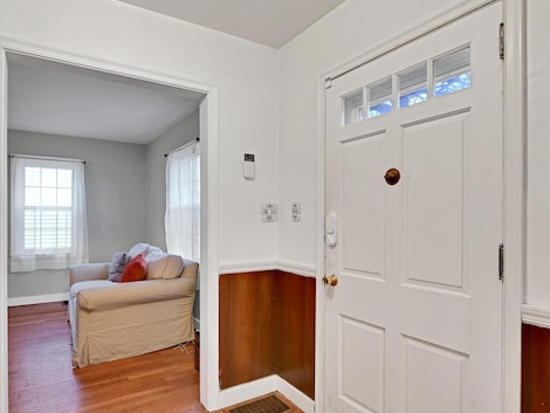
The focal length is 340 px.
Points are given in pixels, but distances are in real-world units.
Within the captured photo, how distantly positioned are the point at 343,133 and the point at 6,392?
2.17m

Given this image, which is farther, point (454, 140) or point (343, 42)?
point (343, 42)

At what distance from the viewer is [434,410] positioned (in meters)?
1.51

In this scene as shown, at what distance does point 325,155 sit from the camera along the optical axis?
81.4 inches

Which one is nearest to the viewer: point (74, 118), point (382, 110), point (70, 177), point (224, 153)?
point (382, 110)

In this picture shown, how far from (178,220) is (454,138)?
11.4ft

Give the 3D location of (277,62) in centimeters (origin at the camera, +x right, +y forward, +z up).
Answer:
(2, 253, 103)

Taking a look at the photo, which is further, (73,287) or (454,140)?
(73,287)

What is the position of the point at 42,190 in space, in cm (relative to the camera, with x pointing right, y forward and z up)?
(-339, 488, 23)

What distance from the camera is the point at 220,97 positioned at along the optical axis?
2271 mm

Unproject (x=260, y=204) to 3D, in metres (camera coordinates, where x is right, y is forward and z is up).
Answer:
(-0.11, 2.41, 0.01)

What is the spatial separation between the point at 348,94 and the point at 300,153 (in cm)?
50

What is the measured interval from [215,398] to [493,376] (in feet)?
5.26

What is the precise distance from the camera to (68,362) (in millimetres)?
2848

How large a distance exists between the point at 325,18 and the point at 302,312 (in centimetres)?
183

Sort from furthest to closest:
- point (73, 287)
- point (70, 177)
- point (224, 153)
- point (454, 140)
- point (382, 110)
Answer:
point (70, 177) → point (73, 287) → point (224, 153) → point (382, 110) → point (454, 140)

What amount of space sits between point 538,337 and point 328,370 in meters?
1.14

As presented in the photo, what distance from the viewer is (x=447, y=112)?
149cm

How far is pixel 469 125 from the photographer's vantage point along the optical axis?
1417mm

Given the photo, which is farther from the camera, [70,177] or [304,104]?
[70,177]

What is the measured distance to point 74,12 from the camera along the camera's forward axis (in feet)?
5.95

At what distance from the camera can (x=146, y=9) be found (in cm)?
202

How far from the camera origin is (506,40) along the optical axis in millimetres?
1317
